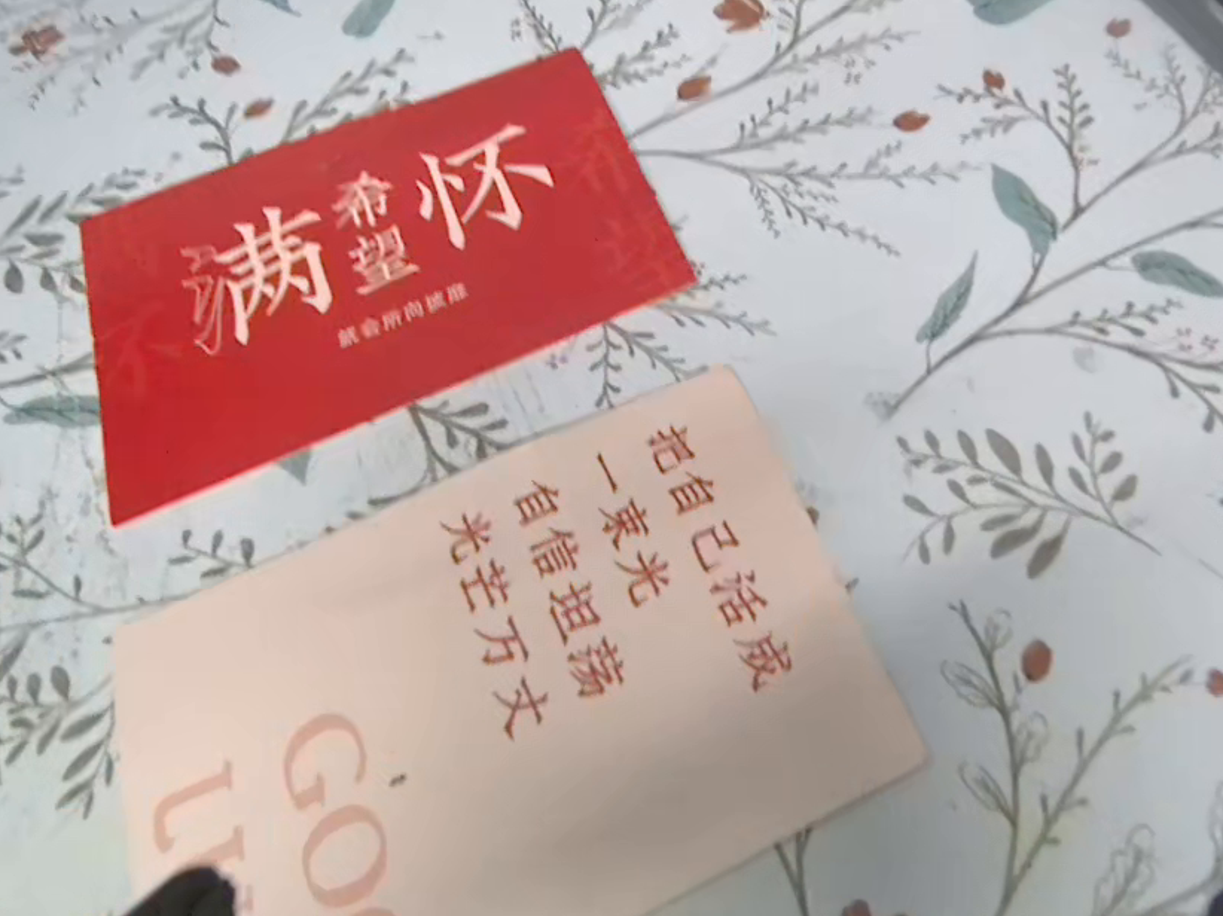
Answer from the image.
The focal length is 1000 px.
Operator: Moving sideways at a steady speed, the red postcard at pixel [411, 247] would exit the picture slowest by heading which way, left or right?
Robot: right
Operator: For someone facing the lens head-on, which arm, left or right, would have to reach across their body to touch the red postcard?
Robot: left
